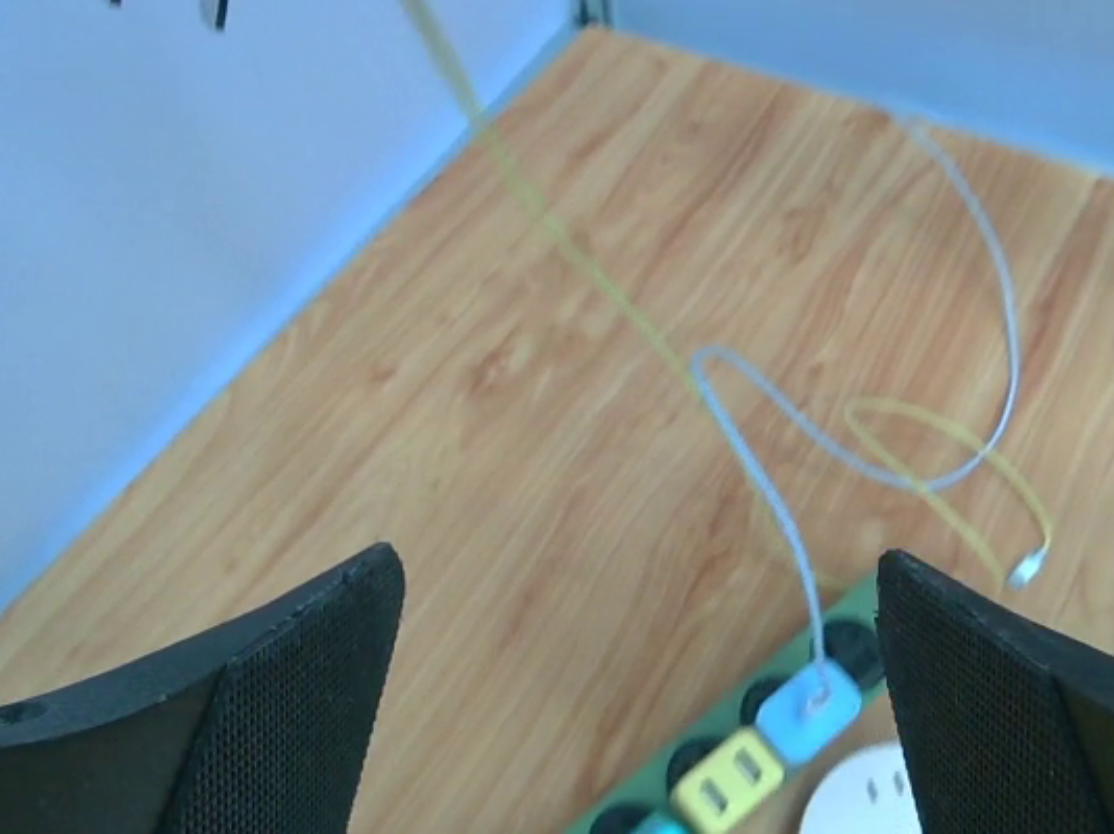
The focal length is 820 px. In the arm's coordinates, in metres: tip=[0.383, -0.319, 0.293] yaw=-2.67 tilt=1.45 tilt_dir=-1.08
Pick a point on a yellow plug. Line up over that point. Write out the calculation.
Yellow plug: pixel (741, 774)
Spot straight below the gripper: (685, 805)
Gap right in the picture ≈ 0.023 m
Gap up in the picture ≈ 0.012 m
Picture right, in the arm's axes = (cos(yaw), sin(yaw)) = (cos(-2.67), sin(-2.67)) = (-0.891, -0.454)
Picture up, in the arm's axes = (-sin(yaw), cos(yaw)) = (0.454, -0.891)
Move = gap right · picture right + gap up · picture up = 0.023 · (-0.891, -0.454) + 0.012 · (0.454, -0.891) = (-0.015, -0.021) m
New position = tip + move = (0.383, -0.319) + (-0.015, -0.021) = (0.368, -0.340) m
Length of the move = √((-0.015)² + (-0.021)²) = 0.026 m
Already lined up (within 0.02 m)? 0.026 ≥ 0.02, so no
